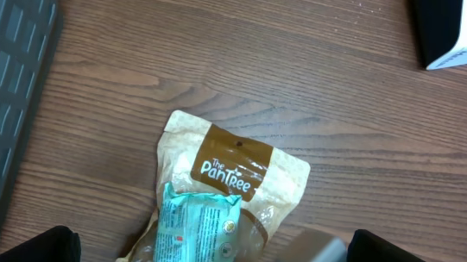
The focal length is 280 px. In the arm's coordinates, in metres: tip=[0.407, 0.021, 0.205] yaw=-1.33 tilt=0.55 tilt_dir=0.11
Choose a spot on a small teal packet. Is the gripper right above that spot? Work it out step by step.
Small teal packet: pixel (195, 249)
Going straight down, the gripper lands at: (193, 197)
Error right in the image ≈ 0.002 m
Error up in the image ≈ -0.044 m
Image right, in the arm's axes = (cos(yaw), sin(yaw)) = (cos(-1.33), sin(-1.33)) = (0.238, -0.971)
Image up, in the arm's axes = (-sin(yaw), cos(yaw)) = (0.971, 0.238)
Move = error right * image right + error up * image up = 0.002 * (0.238, -0.971) + (-0.044) * (0.971, 0.238) = (-0.042, -0.012) m
Goal = tip + move = (0.407, 0.021) + (-0.042, -0.012) = (0.365, 0.009) m
Distance to move = sqrt((-0.042)^2 + (-0.012)^2) = 0.044 m
Lined up (within 0.02 m)? 0.044 >= 0.02, so no
